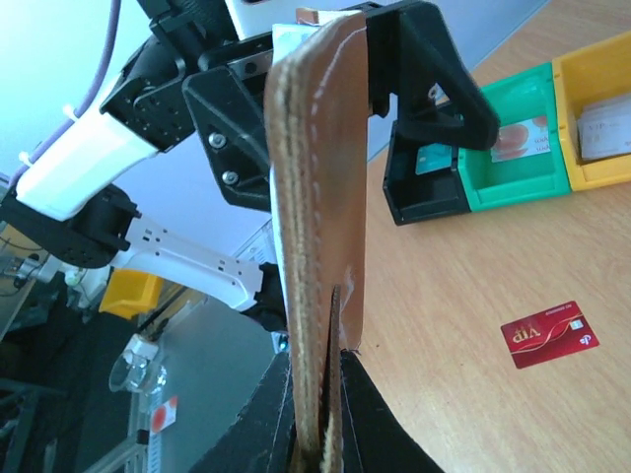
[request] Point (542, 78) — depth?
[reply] 511 mm
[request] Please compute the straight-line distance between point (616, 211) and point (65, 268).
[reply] 1565 mm
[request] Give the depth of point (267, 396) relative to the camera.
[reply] 68 mm
